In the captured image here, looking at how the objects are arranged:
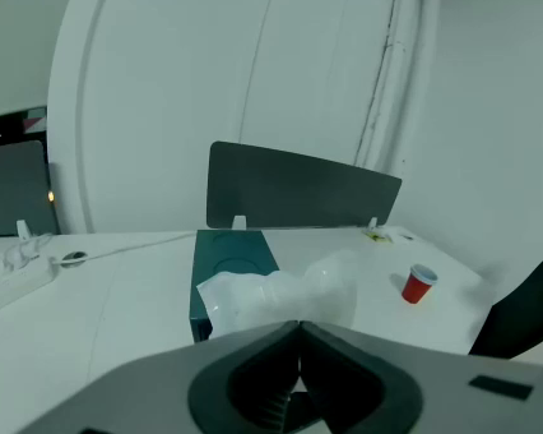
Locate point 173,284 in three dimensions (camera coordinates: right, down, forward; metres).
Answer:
(-0.199, 0.131, 0.362)

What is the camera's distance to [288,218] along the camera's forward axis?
2.106 ft

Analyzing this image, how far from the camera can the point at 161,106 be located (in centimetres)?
47.0

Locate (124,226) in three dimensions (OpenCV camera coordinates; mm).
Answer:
(-467, 24, 548)

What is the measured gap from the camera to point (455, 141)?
2.145 feet

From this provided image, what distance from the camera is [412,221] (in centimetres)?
89.4

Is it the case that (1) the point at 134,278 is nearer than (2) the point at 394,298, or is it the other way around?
(1) the point at 134,278

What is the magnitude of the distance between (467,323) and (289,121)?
81.5 centimetres

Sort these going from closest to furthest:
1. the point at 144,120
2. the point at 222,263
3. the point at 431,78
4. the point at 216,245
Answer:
the point at 222,263, the point at 216,245, the point at 144,120, the point at 431,78

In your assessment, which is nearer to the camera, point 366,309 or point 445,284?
point 366,309

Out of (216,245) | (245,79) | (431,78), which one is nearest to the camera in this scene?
(216,245)

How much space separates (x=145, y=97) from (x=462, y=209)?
128.9 centimetres

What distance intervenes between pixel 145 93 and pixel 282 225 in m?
0.56

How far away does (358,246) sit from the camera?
635 millimetres

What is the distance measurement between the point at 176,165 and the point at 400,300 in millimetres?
722

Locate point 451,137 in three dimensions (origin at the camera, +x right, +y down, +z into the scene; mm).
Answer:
(862, -414, 668)

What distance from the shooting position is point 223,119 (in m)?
0.55

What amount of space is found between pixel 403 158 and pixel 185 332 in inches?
40.81

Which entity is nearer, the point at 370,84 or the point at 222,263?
the point at 222,263

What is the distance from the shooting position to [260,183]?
549mm

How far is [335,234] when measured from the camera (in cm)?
70.4

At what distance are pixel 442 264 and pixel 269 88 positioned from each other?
93.6 cm

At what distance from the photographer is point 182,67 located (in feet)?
1.46
